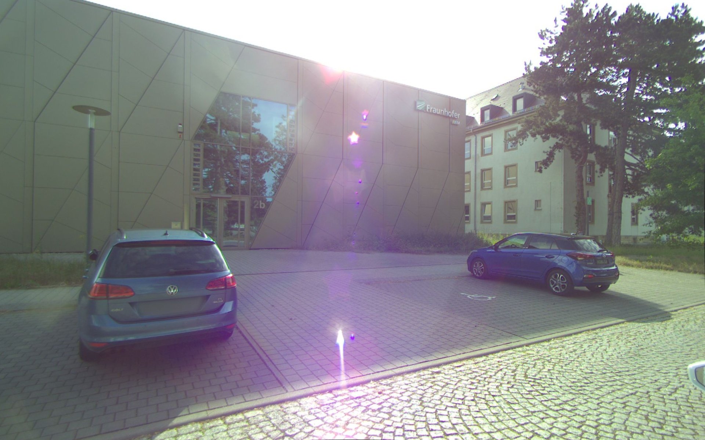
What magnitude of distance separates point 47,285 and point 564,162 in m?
35.2

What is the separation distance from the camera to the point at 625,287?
32.2 ft

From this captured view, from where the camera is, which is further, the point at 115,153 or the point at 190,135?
the point at 190,135

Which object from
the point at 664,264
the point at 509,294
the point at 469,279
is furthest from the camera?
the point at 664,264

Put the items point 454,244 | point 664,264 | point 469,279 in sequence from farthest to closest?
point 454,244
point 664,264
point 469,279

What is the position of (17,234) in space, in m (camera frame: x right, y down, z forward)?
(-12.75, 0.45, 13.66)

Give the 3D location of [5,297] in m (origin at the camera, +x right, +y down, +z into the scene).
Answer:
(-6.52, 1.35, 6.74)

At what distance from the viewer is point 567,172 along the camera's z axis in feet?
105

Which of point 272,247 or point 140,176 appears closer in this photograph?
point 140,176

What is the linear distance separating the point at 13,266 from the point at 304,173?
12752 millimetres

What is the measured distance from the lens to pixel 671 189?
51.8 ft

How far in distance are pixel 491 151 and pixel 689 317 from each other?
110 ft

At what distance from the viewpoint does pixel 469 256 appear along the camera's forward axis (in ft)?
37.5

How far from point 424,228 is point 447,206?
200 inches

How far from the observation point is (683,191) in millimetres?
15610

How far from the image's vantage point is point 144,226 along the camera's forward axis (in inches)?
619

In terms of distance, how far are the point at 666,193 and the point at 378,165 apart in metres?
13.9

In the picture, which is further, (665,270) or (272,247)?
(272,247)

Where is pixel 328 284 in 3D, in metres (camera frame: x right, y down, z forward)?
(-0.65, 1.47, 8.89)

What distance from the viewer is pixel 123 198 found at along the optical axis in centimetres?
1541

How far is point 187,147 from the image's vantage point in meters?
16.6

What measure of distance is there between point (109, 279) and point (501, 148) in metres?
38.1

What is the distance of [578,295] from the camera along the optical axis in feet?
28.3
